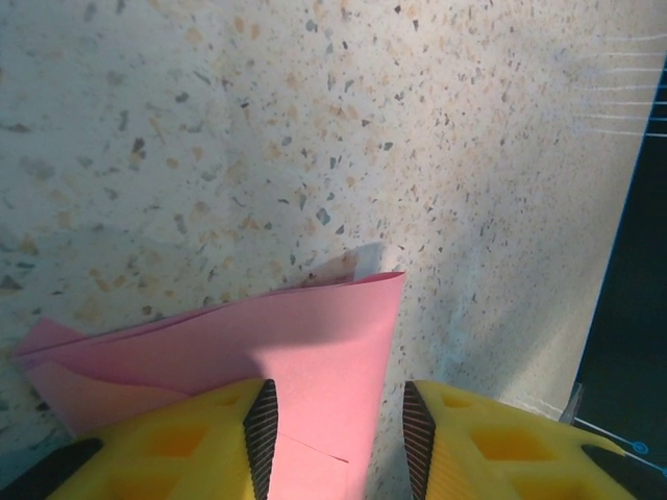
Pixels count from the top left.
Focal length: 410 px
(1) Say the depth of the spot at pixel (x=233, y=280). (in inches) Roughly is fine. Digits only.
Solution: 3
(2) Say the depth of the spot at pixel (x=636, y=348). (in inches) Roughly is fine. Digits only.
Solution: 21
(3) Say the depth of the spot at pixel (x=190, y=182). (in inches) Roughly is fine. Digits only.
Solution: 3
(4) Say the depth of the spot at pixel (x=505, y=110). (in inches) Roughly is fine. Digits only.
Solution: 6
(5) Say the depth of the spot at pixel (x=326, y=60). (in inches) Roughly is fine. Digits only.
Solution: 3
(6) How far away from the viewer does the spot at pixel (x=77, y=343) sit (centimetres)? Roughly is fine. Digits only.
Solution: 6
